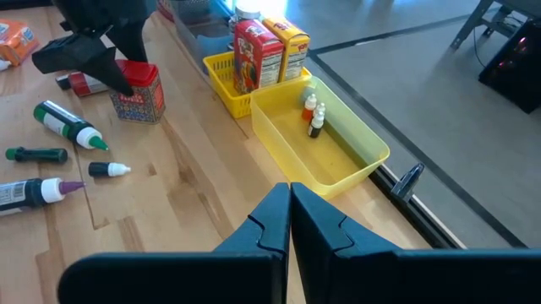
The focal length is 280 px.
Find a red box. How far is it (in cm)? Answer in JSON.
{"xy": [258, 46], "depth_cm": 38.0}
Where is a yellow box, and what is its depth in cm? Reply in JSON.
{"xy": [292, 36], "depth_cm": 39.4}
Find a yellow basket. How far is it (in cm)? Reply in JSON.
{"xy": [218, 62], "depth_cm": 46.5}
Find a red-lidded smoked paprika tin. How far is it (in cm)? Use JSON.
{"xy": [139, 108], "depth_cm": 39.9}
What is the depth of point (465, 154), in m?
1.668
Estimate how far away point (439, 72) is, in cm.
220.7
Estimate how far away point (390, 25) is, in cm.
261.2
